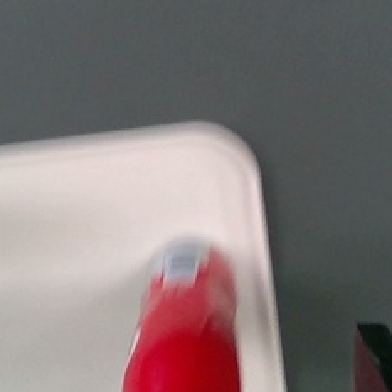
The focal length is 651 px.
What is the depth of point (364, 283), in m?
0.383
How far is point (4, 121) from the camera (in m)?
0.365
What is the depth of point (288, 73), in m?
0.358
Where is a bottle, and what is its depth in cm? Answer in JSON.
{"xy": [186, 374], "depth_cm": 25.5}
